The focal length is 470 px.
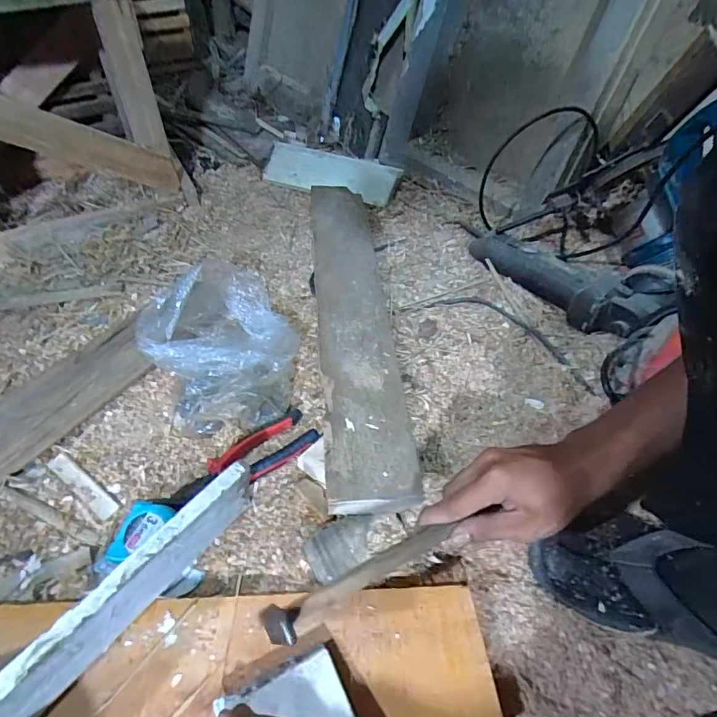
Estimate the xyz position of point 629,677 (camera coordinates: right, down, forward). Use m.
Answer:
(0.237, 0.280, 0.409)

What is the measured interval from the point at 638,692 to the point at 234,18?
7.038 feet

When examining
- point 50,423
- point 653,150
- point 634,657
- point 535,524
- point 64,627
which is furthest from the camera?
point 653,150

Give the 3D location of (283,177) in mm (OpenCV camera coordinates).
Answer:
(-144, -348, 897)

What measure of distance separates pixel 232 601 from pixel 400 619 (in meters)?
0.146

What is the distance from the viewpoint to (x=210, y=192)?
86.5 centimetres

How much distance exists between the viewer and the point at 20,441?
0.504 m

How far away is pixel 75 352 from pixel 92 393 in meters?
0.083

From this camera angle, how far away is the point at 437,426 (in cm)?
55.6

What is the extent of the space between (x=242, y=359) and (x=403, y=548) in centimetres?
26.3

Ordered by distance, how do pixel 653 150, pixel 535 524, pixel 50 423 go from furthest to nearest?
pixel 653 150, pixel 50 423, pixel 535 524

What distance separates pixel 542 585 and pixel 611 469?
0.554 feet

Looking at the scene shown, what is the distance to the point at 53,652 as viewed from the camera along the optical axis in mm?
309

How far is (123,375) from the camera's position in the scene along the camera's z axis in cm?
57.2

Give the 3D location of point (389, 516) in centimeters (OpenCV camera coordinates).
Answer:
(3.1, 16.0, 47.1)

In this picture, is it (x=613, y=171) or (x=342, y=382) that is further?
(x=613, y=171)

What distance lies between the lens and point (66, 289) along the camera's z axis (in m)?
0.687

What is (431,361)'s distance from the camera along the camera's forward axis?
1.991 feet

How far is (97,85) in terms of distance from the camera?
865 mm

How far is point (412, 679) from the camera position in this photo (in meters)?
0.370

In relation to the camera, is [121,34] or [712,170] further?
[121,34]

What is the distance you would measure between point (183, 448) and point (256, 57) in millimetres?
1033

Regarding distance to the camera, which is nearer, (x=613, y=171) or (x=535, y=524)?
(x=535, y=524)
